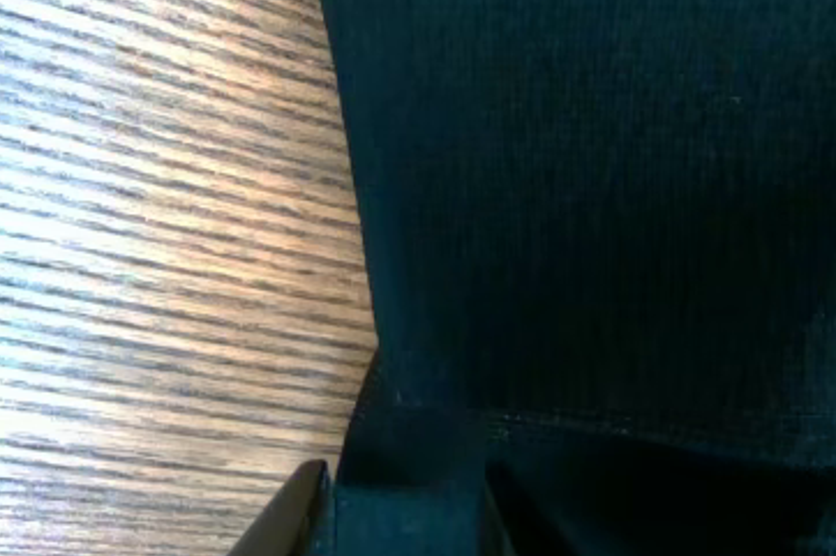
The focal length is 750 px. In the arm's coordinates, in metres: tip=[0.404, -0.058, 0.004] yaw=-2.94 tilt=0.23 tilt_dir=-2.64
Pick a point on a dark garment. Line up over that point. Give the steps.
Dark garment: pixel (742, 47)
Going straight down, the gripper lands at: (387, 442)
Offset right in the image ~ 0.035 m
Offset up in the image ~ 0.056 m
Image right, in the arm's axes = (cos(yaw), sin(yaw)) = (cos(-2.94), sin(-2.94)) = (-0.980, -0.200)
Image up, in the arm's axes = (-sin(yaw), cos(yaw)) = (0.200, -0.980)
Move = offset right * image right + offset up * image up = 0.035 * (-0.980, -0.200) + 0.056 * (0.200, -0.980) = (-0.023, -0.062) m
New position = tip + move = (0.404, -0.058) + (-0.023, -0.062) = (0.381, -0.120) m
Distance to move = sqrt((-0.023)**2 + (-0.062)**2) = 0.066 m
Lined up before the move (within 0.02 m)? 0.066 >= 0.02, so no
